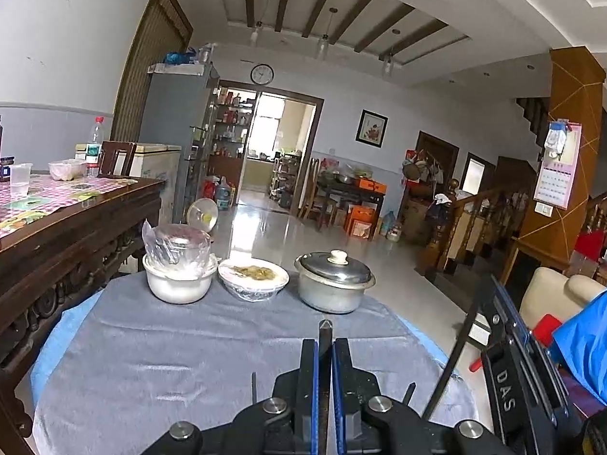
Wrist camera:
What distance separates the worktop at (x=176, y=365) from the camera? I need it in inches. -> Close to 17.4 in.
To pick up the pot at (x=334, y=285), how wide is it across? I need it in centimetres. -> I'd say 20.2 cm.
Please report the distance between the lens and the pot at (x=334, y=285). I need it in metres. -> Maybe 0.712 m.
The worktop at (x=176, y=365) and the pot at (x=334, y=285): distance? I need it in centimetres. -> The distance is about 40.6 cm.
